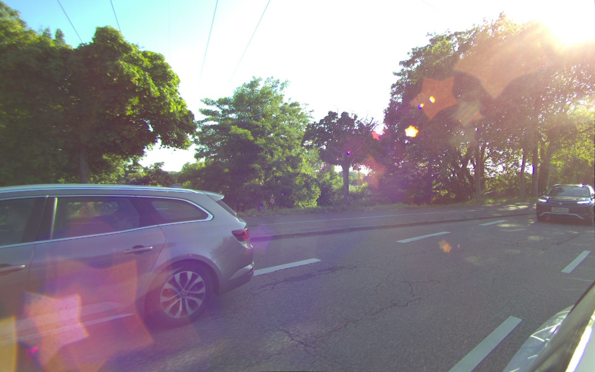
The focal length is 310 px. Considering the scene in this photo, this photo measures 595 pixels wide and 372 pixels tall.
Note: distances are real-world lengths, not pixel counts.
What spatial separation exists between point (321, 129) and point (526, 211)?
11.9m

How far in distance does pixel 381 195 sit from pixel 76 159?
80.3 feet

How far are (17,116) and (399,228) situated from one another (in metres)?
11.2

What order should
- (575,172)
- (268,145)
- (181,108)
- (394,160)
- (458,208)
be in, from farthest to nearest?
(575,172) > (394,160) > (268,145) > (458,208) > (181,108)

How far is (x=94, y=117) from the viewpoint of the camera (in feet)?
28.0

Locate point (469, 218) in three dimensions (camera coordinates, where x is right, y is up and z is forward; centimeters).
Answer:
(771, -150, 1344)

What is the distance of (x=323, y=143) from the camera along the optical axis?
17914 millimetres

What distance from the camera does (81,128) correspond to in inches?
343

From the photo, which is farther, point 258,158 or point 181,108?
point 258,158

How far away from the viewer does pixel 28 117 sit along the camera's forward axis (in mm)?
7882

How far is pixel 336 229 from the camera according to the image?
9459mm

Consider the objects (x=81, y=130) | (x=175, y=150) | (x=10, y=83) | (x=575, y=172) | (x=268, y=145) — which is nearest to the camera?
(x=10, y=83)

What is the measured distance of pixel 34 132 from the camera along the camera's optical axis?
332 inches

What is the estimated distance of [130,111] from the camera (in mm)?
8928

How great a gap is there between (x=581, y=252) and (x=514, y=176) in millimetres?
36977

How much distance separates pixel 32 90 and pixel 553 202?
18327 mm

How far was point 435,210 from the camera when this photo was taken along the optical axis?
587 inches

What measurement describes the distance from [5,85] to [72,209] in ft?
21.3

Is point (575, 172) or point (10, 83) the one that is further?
point (575, 172)

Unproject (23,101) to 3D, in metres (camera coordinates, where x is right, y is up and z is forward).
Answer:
(-6.70, 1.94, 7.62)

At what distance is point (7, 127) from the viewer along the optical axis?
27.8ft

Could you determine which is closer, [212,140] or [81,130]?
[81,130]

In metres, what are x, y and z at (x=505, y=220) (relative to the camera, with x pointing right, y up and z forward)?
(8.77, -1.52, 12.70)
